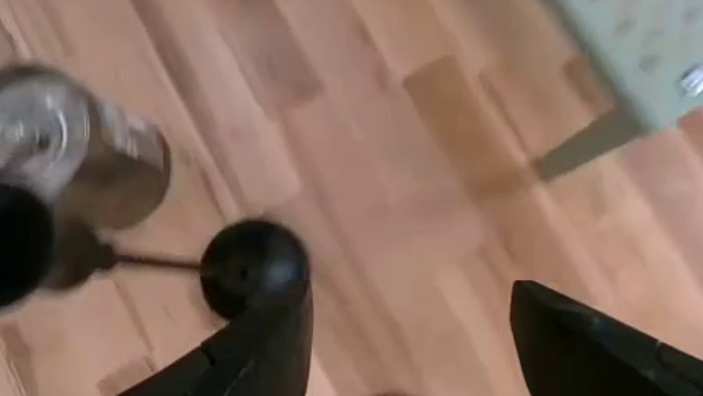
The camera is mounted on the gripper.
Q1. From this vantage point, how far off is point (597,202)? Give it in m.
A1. 0.308 meters

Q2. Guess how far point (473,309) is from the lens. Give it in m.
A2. 0.307 meters

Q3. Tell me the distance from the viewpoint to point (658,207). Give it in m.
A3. 0.303 meters

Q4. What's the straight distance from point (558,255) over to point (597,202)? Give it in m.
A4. 0.041 meters

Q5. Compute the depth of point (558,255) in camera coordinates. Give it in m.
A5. 0.306 meters

